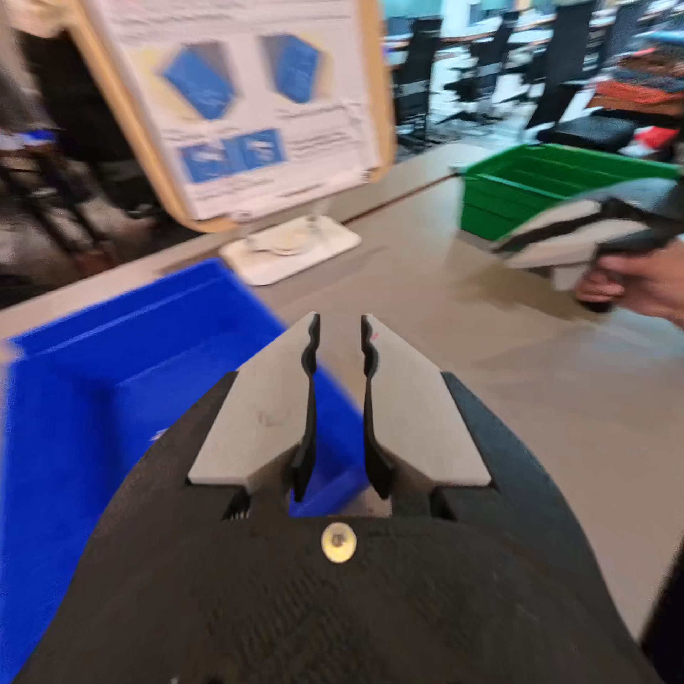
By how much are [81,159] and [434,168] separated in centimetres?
176.5

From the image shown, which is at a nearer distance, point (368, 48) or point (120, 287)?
point (368, 48)

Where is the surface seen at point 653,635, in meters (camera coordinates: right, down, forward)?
(0.214, 0.202, 0.198)

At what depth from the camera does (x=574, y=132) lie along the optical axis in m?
1.738

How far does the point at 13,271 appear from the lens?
6.452 feet

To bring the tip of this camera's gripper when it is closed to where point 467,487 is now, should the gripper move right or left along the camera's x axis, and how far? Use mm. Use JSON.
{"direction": "right", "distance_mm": 28}

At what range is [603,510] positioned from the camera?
0.238 metres

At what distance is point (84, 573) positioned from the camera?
0.049 m

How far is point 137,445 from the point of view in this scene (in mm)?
300

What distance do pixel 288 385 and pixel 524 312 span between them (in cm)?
41.2

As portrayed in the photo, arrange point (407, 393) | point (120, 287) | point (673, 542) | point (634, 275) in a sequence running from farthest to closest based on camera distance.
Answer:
1. point (120, 287)
2. point (634, 275)
3. point (673, 542)
4. point (407, 393)

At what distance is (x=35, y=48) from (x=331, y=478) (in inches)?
77.54

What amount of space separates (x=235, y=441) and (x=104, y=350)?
1.147ft

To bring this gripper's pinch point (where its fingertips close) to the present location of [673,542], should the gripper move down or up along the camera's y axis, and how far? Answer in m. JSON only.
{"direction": "down", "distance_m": 0.170}

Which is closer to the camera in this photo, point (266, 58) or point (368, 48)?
point (266, 58)

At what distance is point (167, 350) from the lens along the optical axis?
1.216 feet

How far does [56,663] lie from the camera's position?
4.0 centimetres

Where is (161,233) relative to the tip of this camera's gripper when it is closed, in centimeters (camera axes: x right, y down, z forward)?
(-136.1, -80.8, 201.7)

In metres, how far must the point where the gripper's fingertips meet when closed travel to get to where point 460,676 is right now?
0.130

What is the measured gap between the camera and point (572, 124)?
182.7 cm

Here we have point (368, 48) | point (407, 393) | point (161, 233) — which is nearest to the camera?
point (407, 393)

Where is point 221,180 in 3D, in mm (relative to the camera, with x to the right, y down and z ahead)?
(-145, -196, 347)

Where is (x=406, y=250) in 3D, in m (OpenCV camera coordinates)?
(0.116, -0.164, 0.516)

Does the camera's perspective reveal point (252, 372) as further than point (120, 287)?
No

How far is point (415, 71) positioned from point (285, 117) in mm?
3037

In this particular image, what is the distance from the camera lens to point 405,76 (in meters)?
2.441

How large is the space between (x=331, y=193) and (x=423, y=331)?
234 mm
